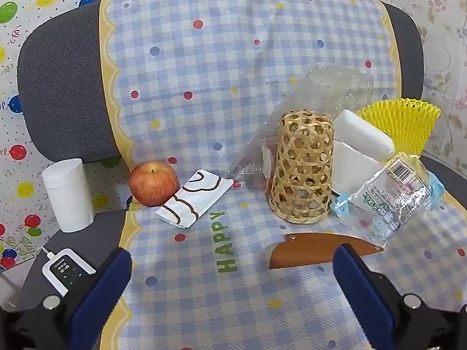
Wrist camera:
Bucketing x into two bins where bin 0 is the right half, which does the white foam block near (353,167) fall in, column 0 or column 1? column 0
To bring the white paper roll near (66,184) horizontally closer to the red apple, is moving it leftward in the image the wrong way? yes
If this photo is mirrored horizontally, which side of the white paper roll will the white foam block near (353,167) be on, left or right? left
If the robot kept only the left half of the image, would the red apple still be visible? yes
